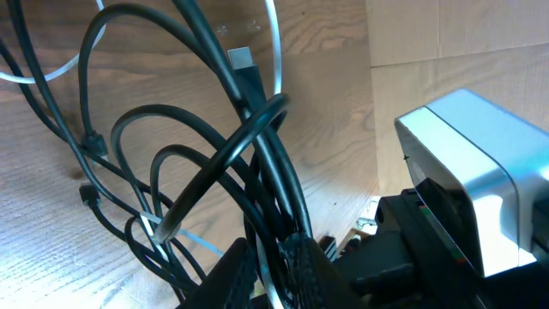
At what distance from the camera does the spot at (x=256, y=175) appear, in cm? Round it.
The depth is 10 cm.
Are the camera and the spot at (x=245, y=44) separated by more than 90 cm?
No
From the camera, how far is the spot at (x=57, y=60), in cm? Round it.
About 22 cm.
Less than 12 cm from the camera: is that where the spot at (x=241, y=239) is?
Yes
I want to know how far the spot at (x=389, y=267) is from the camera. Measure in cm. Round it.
Maybe 11 cm.
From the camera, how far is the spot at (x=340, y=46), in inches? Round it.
Looks like 25 in.
